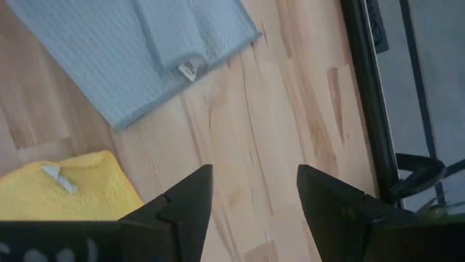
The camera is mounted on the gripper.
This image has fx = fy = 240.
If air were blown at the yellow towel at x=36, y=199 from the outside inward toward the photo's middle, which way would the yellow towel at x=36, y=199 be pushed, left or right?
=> right
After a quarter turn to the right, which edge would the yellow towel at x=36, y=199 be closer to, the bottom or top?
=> top
